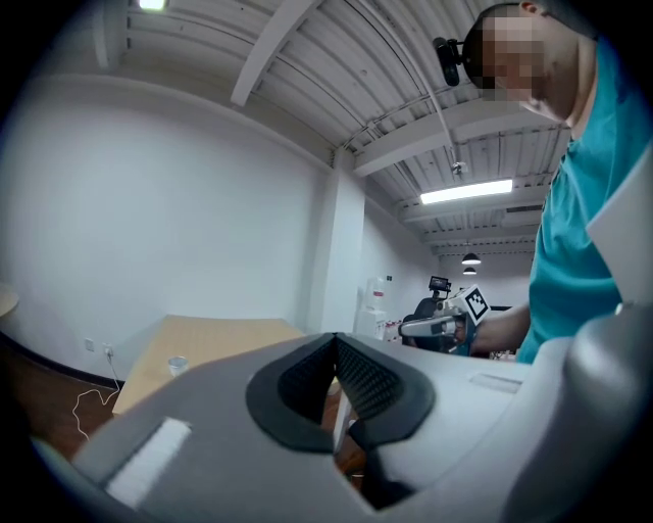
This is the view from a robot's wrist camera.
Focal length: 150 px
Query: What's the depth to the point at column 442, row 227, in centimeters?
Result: about 378.8cm
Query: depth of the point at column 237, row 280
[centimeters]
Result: about 119.4cm
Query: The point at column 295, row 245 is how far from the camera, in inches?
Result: about 62.1in
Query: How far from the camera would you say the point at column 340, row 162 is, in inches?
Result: about 68.8in
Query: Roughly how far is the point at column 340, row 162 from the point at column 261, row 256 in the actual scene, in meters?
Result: about 1.472m
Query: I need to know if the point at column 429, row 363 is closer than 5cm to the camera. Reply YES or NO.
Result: NO
